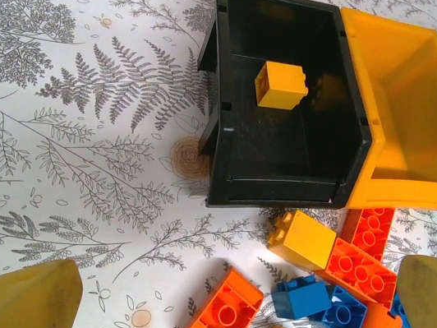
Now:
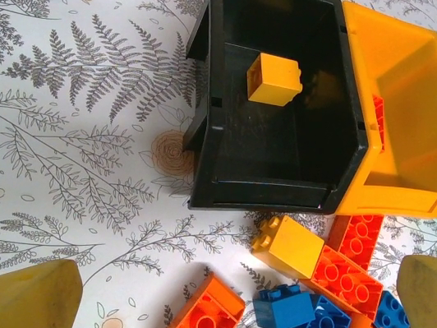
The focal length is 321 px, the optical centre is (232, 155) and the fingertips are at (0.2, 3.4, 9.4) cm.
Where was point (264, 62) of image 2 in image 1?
[270, 70]
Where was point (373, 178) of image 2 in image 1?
[382, 173]
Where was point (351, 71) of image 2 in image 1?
[352, 71]
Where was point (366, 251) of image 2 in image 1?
[379, 243]
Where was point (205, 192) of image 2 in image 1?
[221, 190]
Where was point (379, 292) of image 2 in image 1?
[394, 282]
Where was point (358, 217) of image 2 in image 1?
[369, 210]
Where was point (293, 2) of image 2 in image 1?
[295, 13]
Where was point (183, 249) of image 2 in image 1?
[203, 246]
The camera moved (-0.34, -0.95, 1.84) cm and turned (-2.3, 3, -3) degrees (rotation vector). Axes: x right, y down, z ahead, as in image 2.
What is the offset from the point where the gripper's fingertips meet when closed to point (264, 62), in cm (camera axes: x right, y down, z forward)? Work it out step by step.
Match in image 1: (270, 70)
Lens distortion: small
Without the rotation = (270, 70) rotated by (2.3, -3, 3) degrees = (258, 58)
Disparity in x = 258 - 264 = -6 px, too small to triangulate
Depth ≈ 28.1 cm
Right of the camera = (x - centre x) · depth / focal length = (264 - 232) · 28.1 / 321 = 2.8 cm
Down from the camera = (y - centre y) · depth / focal length = (62 - 155) · 28.1 / 321 = -8.1 cm
Offset = (right, down, depth) - fingertips = (2.8, -8.1, 28.1) - (0.2, 3.4, 9.4) = (2.6, -11.5, 18.7) cm
Would the fingertips close on that exact spot? no
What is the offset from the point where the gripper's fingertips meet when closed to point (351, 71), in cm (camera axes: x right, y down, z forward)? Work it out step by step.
Match in image 1: (352, 71)
Lens distortion: small
Without the rotation = (352, 71) rotated by (2.3, -3, 3) degrees = (339, 65)
Disparity in x = 339 - 351 = -12 px
Pixels from centre = 339 - 232 = 107 px
Depth = (focal length · move right - pixels from centre · move ahead) / disparity = (321 · (-0.34) - 107 · 1.84) / (-12) = (-109.14 - 196.88) / (-12) = -306.02 / (-12) = 25.5 cm
Right of the camera = (x - centre x) · depth / focal length = (351 - 232) · 25.5 / 321 = 9.5 cm
Down from the camera = (y - centre y) · depth / focal length = (71 - 155) · 25.5 / 321 = -6.7 cm
Offset = (right, down, depth) - fingertips = (9.5, -6.7, 25.5) - (0.2, 3.4, 9.4) = (9.3, -10.1, 16.1) cm
Would the fingertips close on that exact spot? no
